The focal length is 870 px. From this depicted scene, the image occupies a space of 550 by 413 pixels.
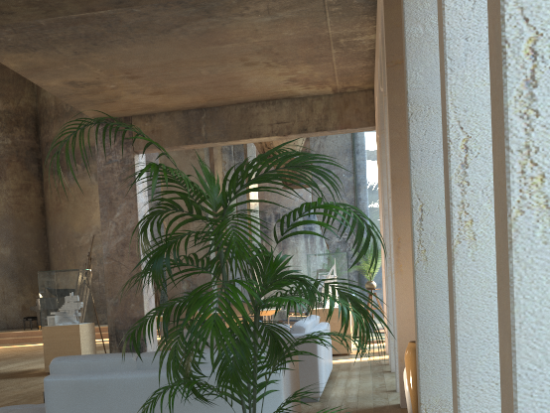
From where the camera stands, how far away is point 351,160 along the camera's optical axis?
19.8 meters

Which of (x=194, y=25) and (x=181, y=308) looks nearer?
(x=181, y=308)

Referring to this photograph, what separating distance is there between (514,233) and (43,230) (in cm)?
2908

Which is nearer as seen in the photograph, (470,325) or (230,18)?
(470,325)

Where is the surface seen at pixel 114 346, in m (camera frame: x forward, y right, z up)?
(13.46, -2.51, -2.17)

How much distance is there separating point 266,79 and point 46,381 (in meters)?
8.05

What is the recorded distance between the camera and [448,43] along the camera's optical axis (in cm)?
249

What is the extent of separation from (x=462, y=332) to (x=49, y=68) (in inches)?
358

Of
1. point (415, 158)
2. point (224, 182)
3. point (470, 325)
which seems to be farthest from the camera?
point (415, 158)

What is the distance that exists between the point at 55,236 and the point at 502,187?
27908mm

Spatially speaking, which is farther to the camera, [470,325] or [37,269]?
[37,269]

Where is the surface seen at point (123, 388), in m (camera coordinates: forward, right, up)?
(4.66, -0.82, -0.99)

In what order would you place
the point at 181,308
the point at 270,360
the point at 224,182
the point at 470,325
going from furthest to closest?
the point at 270,360, the point at 224,182, the point at 181,308, the point at 470,325

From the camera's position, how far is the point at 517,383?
4.76 feet

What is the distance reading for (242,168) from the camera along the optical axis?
3.95m

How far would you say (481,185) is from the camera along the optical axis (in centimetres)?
244

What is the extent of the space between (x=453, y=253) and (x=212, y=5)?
7010 mm

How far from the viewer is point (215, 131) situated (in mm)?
13581

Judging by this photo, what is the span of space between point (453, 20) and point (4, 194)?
90.5 ft

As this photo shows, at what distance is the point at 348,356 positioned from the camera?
42.1 ft

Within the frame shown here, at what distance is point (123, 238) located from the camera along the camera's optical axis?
13.6 meters

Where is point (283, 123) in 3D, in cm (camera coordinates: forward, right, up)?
(1349, 11, 120)

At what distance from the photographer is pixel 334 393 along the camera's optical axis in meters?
8.38
